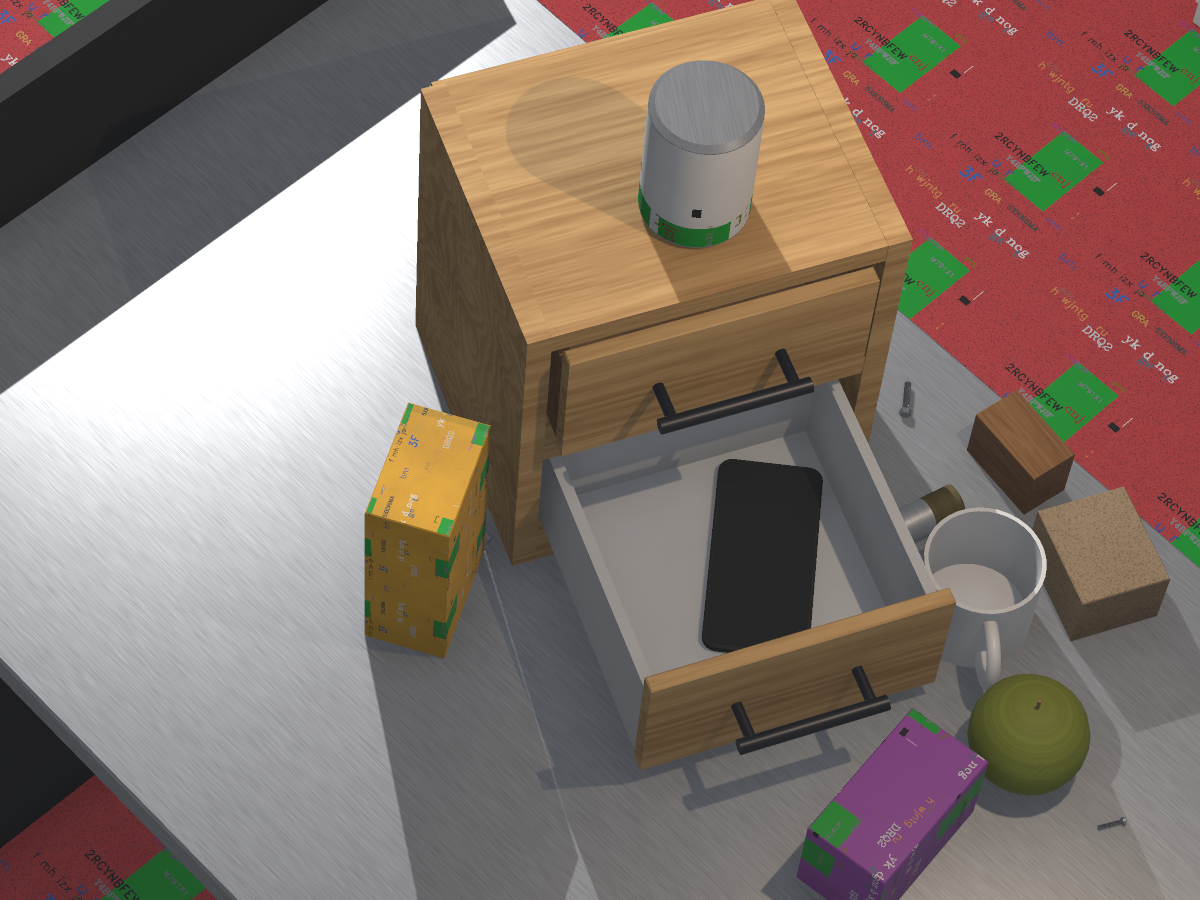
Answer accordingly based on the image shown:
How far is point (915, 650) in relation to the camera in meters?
2.515

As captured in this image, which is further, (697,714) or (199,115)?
(199,115)

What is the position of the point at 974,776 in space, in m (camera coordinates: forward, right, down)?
(2.467, 0.247, 0.215)

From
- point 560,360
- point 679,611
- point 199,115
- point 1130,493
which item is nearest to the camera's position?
point 560,360

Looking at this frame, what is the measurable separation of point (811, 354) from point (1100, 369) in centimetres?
138.6

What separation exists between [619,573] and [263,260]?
1.229 ft

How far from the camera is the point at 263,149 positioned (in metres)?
2.799

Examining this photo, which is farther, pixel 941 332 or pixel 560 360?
pixel 941 332

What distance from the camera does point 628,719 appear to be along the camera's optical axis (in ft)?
8.272

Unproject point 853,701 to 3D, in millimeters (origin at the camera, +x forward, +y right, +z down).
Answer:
(2548, 173, 171)

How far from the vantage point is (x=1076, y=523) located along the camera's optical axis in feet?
8.535

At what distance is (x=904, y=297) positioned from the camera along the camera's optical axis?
12.683ft

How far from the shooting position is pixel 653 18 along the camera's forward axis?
4.042 meters

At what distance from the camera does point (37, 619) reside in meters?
2.577

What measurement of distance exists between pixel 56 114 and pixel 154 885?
100.4 cm

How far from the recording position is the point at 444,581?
2488 millimetres

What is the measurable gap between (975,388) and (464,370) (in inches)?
15.28
